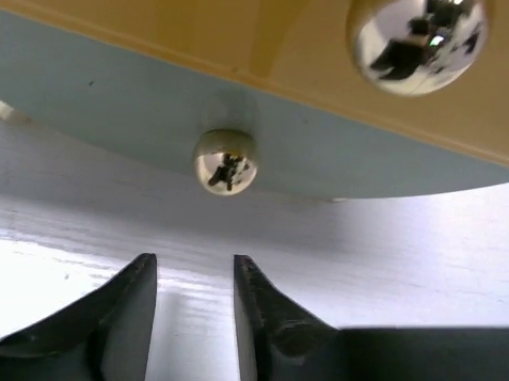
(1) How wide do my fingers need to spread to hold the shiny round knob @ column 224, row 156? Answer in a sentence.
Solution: The estimated width of the shiny round knob @ column 224, row 156 is 2.0 centimeters.
